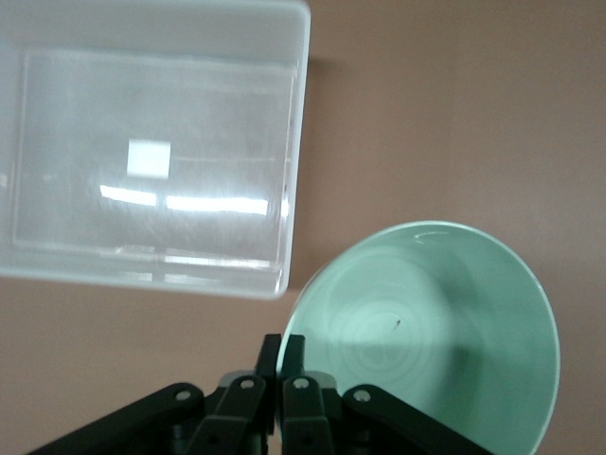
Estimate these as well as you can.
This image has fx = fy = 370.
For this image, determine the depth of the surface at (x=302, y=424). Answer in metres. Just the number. 0.091
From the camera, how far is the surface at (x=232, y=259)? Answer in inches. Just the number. 15.5
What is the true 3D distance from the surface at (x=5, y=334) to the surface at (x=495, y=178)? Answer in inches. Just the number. 21.8
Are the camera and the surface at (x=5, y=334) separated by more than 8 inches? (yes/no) Yes
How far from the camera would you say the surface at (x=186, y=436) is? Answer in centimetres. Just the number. 10.8
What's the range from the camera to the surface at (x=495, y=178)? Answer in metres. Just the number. 0.392
